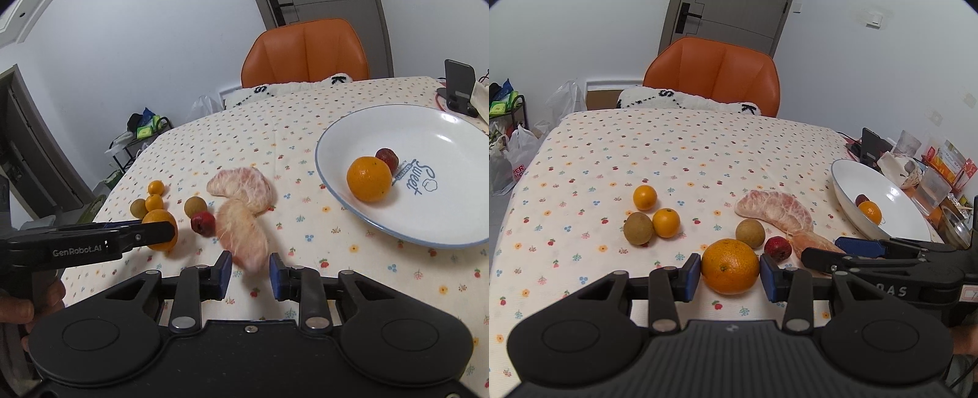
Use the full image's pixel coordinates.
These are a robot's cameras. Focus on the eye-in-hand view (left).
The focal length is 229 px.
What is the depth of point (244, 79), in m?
0.780
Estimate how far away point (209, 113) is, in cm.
153.7
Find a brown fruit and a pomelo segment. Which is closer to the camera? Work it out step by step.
Brown fruit: at (195, 206), depth ≈ 23.9 cm
Pomelo segment: at (244, 239), depth ≈ 15.6 cm
Compare the depths: 15.6 < 23.9
Closer: pomelo segment
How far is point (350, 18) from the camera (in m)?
1.104
